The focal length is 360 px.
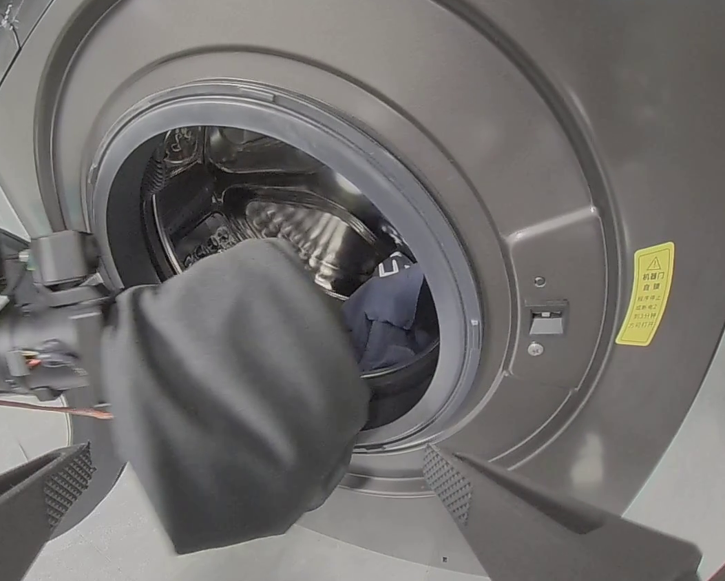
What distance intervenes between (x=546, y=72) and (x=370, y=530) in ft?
1.66

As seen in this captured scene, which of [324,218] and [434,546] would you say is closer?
[434,546]

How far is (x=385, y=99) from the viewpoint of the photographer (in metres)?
0.14

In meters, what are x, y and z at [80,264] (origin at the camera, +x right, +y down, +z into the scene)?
(-0.152, -0.013, 0.155)

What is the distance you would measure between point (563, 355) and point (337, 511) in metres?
0.37

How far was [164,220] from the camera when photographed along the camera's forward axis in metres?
0.35

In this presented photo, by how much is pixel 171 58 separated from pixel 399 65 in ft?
0.40

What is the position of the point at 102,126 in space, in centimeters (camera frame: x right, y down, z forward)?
(-17.3, -11.5, 18.7)

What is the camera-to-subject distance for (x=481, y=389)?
22.5cm

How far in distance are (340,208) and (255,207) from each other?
0.17m

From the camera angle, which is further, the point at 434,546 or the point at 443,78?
the point at 434,546

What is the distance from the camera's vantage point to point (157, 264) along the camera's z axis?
0.34 m

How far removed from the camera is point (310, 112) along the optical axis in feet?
0.49

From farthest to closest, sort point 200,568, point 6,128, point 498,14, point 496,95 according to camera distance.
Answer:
point 200,568
point 6,128
point 496,95
point 498,14

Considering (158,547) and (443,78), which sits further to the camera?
(158,547)

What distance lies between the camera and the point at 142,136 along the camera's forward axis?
0.578 feet

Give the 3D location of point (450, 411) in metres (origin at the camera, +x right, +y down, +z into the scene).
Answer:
(0.062, 0.081, 0.243)

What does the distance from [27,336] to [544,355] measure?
0.29m

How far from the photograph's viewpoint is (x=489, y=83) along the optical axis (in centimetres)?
12.6

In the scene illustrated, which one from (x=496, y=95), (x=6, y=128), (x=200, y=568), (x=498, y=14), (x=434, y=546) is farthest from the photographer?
(x=200, y=568)

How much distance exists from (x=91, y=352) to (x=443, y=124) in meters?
0.20

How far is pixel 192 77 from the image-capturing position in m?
0.15

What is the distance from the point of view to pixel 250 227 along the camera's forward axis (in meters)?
0.60
